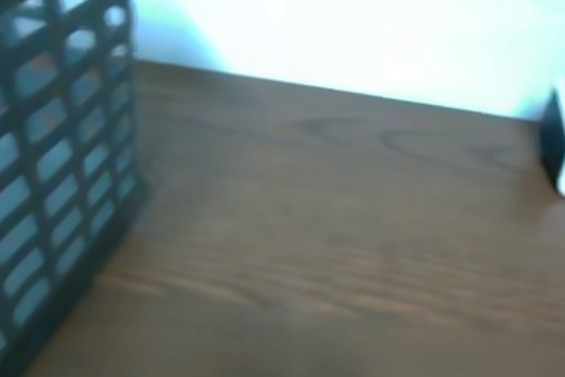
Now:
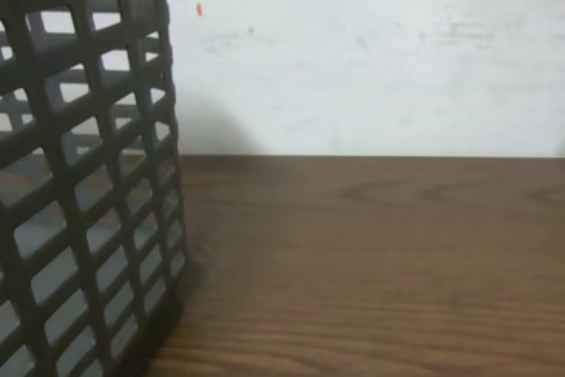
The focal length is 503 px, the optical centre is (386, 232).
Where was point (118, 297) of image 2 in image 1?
[66, 220]
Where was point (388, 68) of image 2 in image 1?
[359, 2]
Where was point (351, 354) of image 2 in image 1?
[286, 290]
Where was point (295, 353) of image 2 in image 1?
[235, 283]
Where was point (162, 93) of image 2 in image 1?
[121, 16]
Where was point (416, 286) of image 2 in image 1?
[355, 231]
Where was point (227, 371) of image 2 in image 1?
[169, 293]
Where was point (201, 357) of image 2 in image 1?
[144, 277]
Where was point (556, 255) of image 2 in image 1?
[489, 217]
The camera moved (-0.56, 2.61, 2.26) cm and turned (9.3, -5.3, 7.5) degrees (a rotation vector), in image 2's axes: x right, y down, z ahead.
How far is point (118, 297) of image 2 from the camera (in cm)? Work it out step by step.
In image 1: (66, 220)
Lens distortion: small
Without the rotation = (66, 220) rotated by (-9.3, 5.3, -7.5) degrees = (130, 338)
Disparity in y = 338 - 297 = 41 px
Pixels from centre = 338 - 232 = 106 px
Depth = (focal length · move down - pixels from centre · move ahead) / disparity = (503 · 2.61 - 106 · 2.26) / 41 = (1312.83 - 239.56) / 41 = 1073.27 / 41 = 26.2 cm
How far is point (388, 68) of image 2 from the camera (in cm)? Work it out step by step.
In image 1: (359, 2)
Lens distortion: small
Without the rotation = (359, 2) rotated by (-9.3, 5.3, -7.5) degrees = (383, 97)
Disparity in y = 97 - 68 = 29 px
Pixels from centre = 97 - 232 = -135 px
Depth = (focal length · move down - pixels from centre · move ahead) / disparity = (503 · 2.61 - (-135) · 2.26) / 29 = (1312.83 - (-305.1)) / 29 = 1617.93 / 29 = 55.8 cm
